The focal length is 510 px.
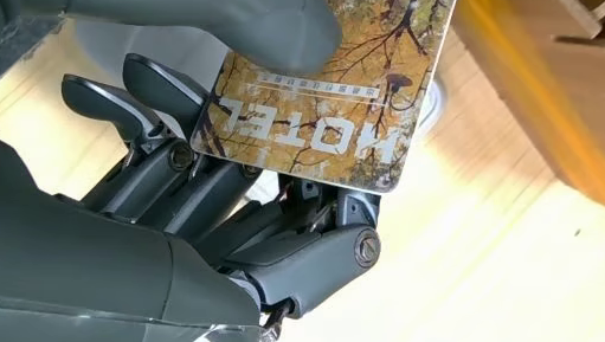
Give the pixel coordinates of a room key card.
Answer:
(353,36)

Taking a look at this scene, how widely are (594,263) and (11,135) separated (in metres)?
0.30

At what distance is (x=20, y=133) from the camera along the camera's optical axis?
204 millimetres

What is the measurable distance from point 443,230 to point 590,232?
0.09 m

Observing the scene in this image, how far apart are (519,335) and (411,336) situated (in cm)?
6.7

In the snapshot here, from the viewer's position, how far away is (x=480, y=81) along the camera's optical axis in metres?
0.24

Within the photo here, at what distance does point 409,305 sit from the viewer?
0.849 ft

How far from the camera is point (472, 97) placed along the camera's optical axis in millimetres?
242

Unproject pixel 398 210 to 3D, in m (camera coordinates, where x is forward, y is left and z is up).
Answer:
(0.246, -0.047, -0.019)

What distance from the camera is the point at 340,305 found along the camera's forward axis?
0.25m

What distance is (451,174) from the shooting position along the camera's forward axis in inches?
9.79

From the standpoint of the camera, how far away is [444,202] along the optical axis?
25.1 centimetres

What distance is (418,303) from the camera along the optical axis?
260 millimetres

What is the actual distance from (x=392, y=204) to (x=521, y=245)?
0.265 ft

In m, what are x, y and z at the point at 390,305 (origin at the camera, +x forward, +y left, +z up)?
(0.256, -0.044, -0.067)
